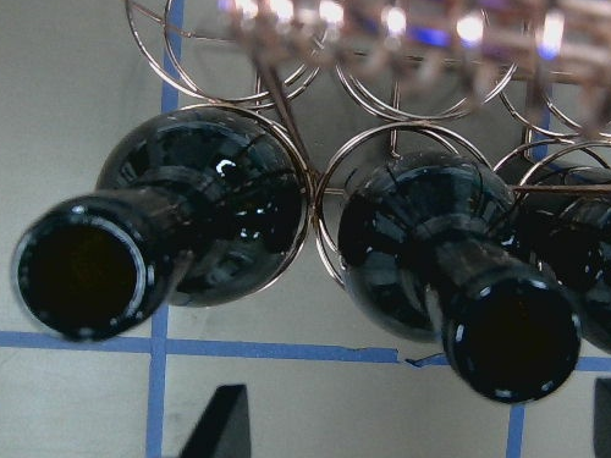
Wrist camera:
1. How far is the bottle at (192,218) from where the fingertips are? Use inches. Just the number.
3.1
